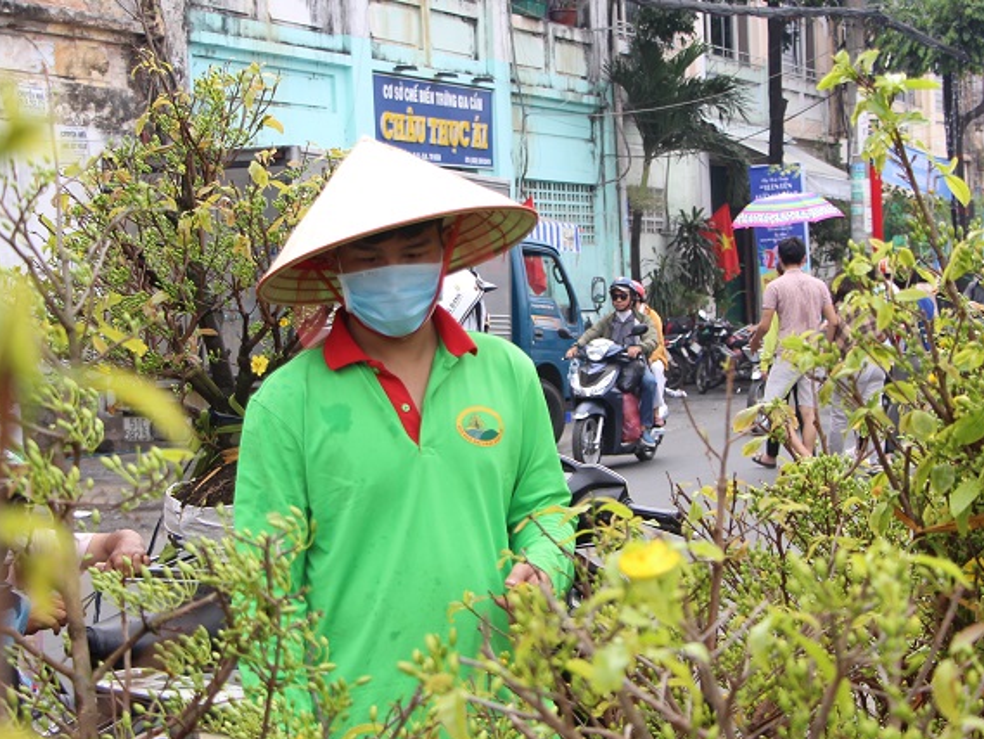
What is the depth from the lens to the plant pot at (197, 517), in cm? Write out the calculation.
Opposite edges: (162, 512), (232, 512)
Real size parallel to the image plane ≈ 22.8 cm
Apparent size = 232 - 162 = 70 px
Focal length ≈ 1390 px
Distance = focal length * real size / apparent size = 1390 * 22.8 / 70 = 452.7 cm
